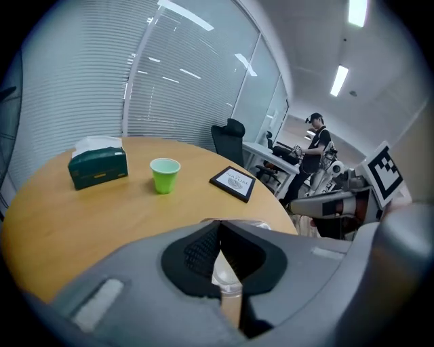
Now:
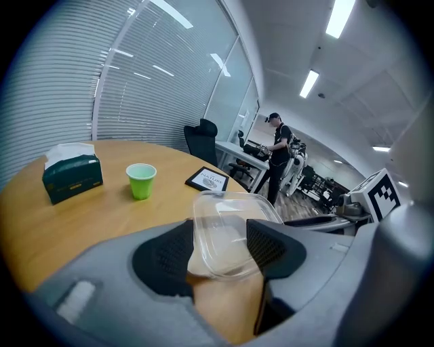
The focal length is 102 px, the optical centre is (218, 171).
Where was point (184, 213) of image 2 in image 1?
[206, 212]
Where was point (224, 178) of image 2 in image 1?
[250, 179]
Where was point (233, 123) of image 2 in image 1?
[261, 124]
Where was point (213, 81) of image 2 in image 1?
[240, 81]
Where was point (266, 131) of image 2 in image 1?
[296, 132]
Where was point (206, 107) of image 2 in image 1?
[233, 107]
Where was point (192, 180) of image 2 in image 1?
[217, 179]
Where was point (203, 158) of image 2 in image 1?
[229, 158]
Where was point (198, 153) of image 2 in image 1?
[224, 152]
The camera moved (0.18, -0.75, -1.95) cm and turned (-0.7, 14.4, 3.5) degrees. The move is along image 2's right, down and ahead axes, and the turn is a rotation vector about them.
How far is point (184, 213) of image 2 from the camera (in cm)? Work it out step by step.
Match in image 1: (206, 212)
Lens distortion: small
Corrected for the turn = (206, 212) rotated by (0.7, -14.4, -3.5) degrees = (182, 215)
Shift in x = 182 − 184 = -2 px, too small to triangulate
Estimated depth ≈ 24.7 cm
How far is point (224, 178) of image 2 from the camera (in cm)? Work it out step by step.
Match in image 1: (250, 179)
Lens distortion: small
Corrected for the turn = (250, 179) rotated by (0.7, -14.4, -3.5) degrees = (224, 176)
Shift in y = 176 − 178 = -2 px, too small to triangulate
Estimated depth ≈ 49.8 cm
